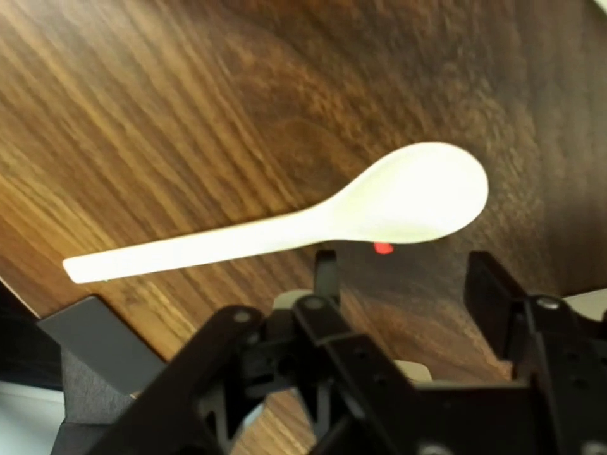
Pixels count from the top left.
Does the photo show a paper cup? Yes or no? No.
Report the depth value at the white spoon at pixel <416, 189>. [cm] 15.2cm.
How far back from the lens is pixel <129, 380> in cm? 19.7cm.
